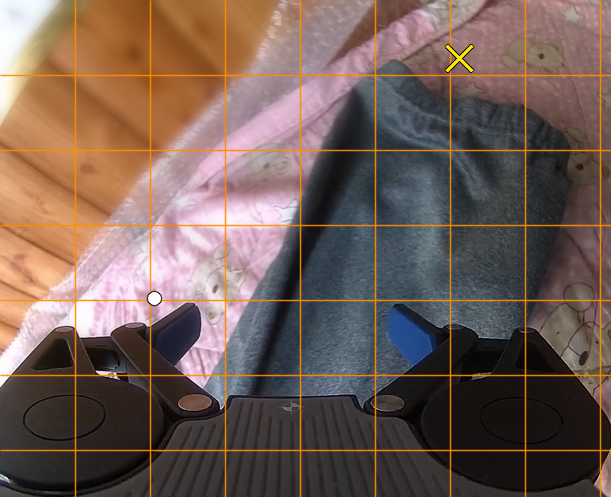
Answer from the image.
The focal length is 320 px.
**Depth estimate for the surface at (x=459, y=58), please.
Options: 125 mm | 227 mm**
227 mm

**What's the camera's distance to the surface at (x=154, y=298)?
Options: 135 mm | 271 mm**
271 mm

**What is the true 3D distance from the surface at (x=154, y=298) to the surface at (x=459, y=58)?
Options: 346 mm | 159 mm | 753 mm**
346 mm

